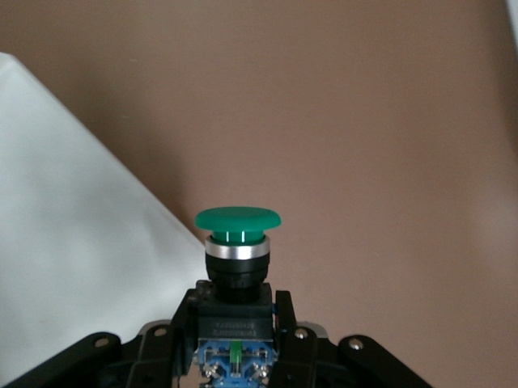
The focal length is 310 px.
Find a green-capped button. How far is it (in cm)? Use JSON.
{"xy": [236, 225], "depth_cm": 13.2}
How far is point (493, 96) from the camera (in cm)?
42.2
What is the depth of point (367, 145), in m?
0.388
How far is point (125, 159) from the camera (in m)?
0.337
